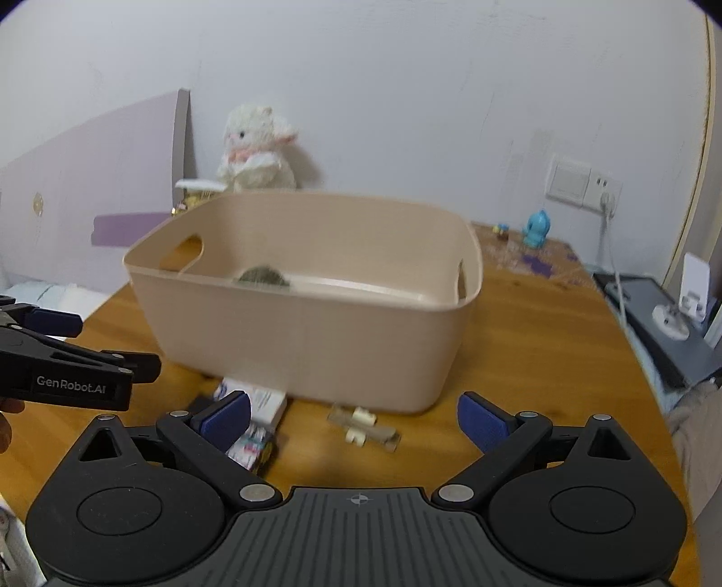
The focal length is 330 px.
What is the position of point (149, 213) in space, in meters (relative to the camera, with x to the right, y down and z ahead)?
(-0.502, -0.249, 0.667)

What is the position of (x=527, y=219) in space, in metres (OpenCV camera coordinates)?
(0.341, -0.201, 0.608)

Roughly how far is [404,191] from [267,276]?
1.242 feet

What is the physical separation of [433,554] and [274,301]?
0.18 meters

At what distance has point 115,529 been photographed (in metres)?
0.04

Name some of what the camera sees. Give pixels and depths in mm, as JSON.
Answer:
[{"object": "small wooden block puzzle", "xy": [363, 427], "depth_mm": 250}, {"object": "blue figurine", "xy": [534, 228], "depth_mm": 544}, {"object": "beige plastic bin", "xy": [315, 334], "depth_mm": 213}, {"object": "white plush lamb", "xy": [256, 149], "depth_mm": 539}, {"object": "colourful little packet", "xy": [253, 444], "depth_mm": 215}, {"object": "green foil packet", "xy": [264, 277], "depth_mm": 386}]

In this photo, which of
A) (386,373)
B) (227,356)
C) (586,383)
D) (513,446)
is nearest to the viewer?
(513,446)

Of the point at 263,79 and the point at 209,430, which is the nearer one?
the point at 209,430

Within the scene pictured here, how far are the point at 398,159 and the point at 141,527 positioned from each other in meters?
0.67

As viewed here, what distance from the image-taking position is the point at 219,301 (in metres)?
0.21

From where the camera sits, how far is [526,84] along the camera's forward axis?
1.487 ft

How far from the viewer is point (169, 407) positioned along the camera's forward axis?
0.26m

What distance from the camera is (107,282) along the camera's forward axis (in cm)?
80.4

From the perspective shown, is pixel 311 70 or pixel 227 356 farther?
pixel 311 70

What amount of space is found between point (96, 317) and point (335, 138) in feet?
1.74

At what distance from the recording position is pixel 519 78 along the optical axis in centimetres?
45.0

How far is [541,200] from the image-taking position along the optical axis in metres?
0.58

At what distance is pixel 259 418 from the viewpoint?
0.799 ft
